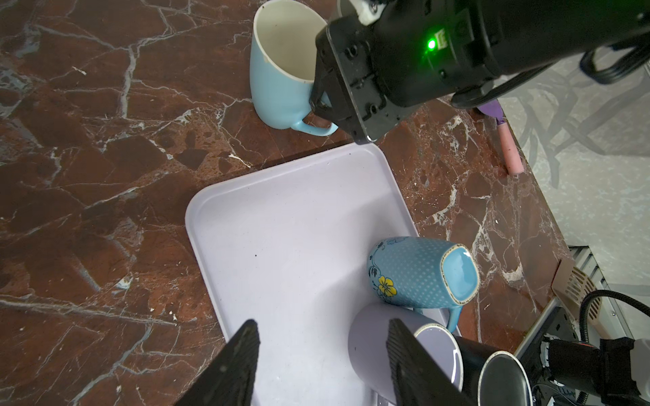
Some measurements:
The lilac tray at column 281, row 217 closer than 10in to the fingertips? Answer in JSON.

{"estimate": true}

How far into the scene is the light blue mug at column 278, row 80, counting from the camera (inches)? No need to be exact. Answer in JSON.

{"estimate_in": 8}

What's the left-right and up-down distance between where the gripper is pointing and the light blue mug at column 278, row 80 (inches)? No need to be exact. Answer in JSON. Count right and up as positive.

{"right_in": -2, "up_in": 3}

